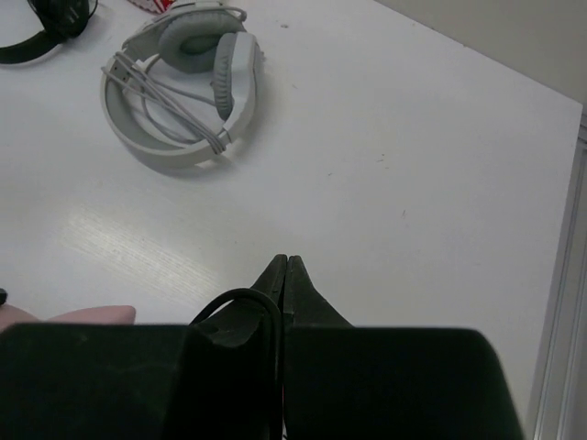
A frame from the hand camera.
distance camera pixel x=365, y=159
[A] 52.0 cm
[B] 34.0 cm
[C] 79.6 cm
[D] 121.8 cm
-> A
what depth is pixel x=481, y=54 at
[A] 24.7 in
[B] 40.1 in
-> A
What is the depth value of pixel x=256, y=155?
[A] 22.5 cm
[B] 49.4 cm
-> B
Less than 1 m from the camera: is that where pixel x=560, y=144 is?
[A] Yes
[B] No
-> A
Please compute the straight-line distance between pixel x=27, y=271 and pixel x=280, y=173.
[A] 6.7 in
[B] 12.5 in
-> B
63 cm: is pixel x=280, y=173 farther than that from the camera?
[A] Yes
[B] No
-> B
